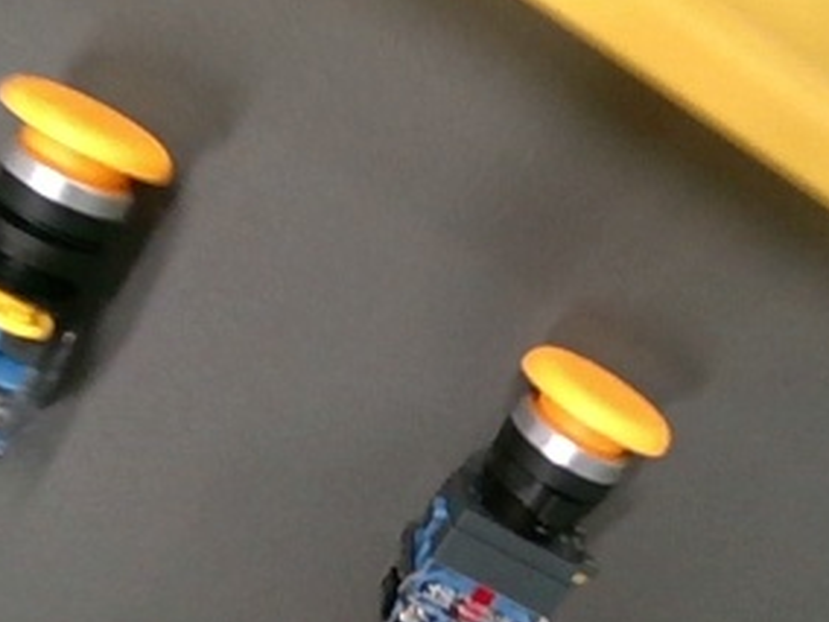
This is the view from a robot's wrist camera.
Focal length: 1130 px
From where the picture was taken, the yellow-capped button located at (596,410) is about 25.1 cm away.
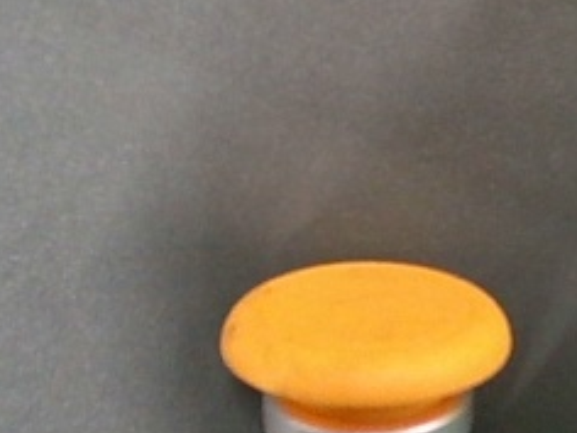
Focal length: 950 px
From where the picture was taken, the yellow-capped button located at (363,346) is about 12.2 cm away.
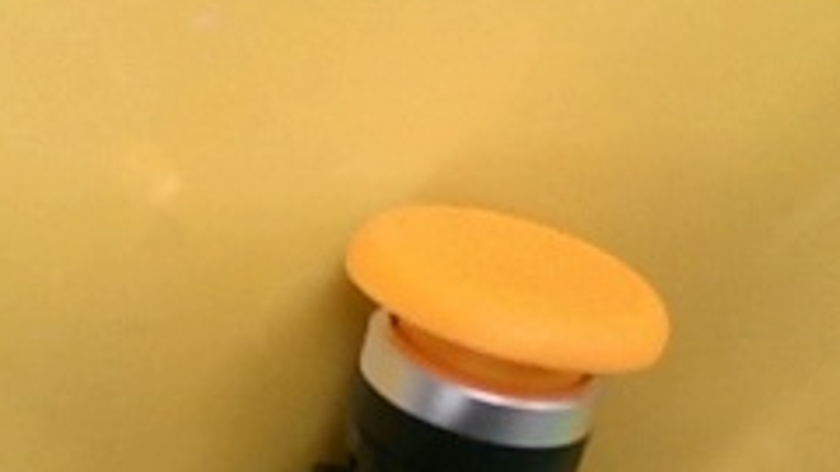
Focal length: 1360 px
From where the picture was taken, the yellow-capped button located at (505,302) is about 14.7 cm away.
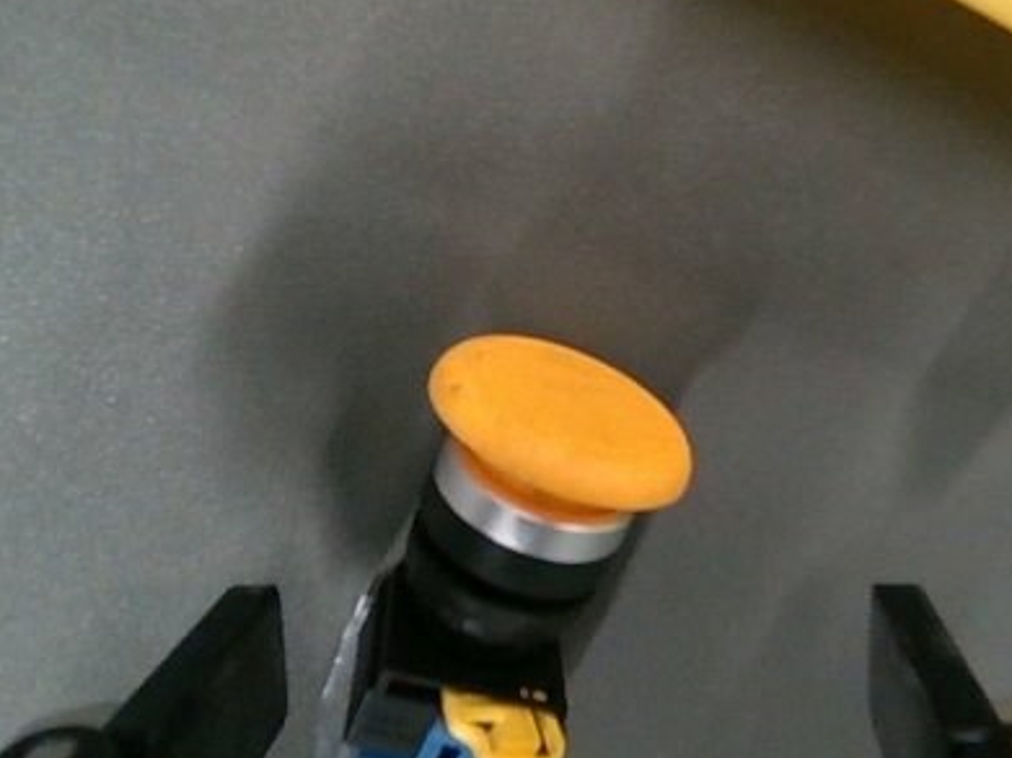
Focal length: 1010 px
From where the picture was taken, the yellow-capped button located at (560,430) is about 13.2 cm away.
